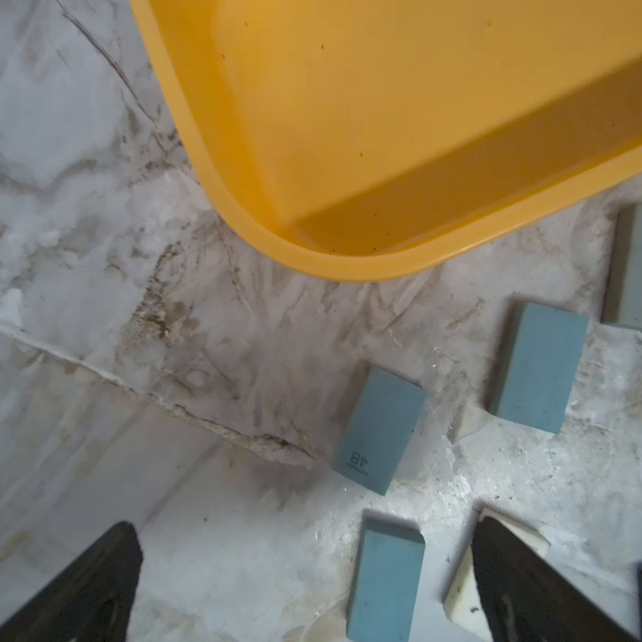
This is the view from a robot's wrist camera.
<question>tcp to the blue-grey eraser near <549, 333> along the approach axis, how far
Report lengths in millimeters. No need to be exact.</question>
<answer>About 61 mm</answer>
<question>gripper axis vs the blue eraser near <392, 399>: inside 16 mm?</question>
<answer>No</answer>
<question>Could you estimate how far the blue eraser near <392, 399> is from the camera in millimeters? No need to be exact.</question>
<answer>About 145 mm</answer>
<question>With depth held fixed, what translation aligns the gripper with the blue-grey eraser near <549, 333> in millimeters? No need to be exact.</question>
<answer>Right by 93 mm; up by 26 mm</answer>
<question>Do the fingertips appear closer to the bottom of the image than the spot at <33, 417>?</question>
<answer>Yes</answer>
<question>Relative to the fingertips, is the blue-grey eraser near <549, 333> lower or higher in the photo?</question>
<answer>Higher</answer>
